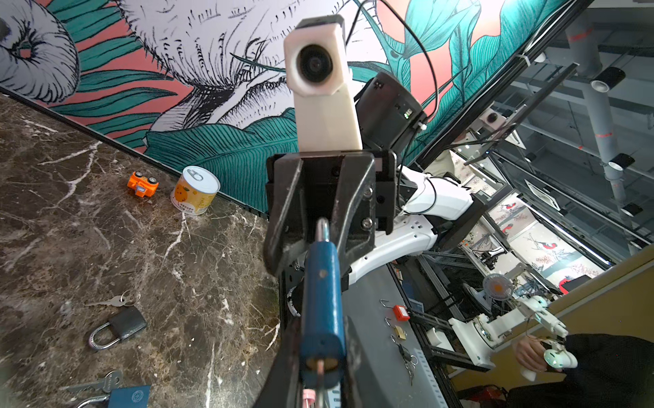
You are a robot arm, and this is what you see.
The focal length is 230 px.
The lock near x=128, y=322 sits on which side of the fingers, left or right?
Going by the photo, left.
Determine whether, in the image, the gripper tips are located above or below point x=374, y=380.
The gripper tips appear above point x=374, y=380 in the image.
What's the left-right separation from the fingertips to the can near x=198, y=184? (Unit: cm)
About 23.6 centimetres left, I think.
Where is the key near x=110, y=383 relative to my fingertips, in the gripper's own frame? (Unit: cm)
Shift 22.5 centimetres left, 19.3 centimetres down and 7.8 centimetres forward.
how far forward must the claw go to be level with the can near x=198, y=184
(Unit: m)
I'd say 0.360 metres.
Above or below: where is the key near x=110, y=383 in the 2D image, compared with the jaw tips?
In the 2D image, the key near x=110, y=383 is below the jaw tips.
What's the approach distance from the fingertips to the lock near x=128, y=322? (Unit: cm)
13.0 centimetres from the fingertips.
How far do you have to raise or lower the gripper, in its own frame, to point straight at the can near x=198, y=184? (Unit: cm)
It's 9.7 centimetres down.
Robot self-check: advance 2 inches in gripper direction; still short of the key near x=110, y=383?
yes
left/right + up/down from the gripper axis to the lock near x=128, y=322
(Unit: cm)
You'd move 23.5 centimetres left and 16.9 centimetres down.
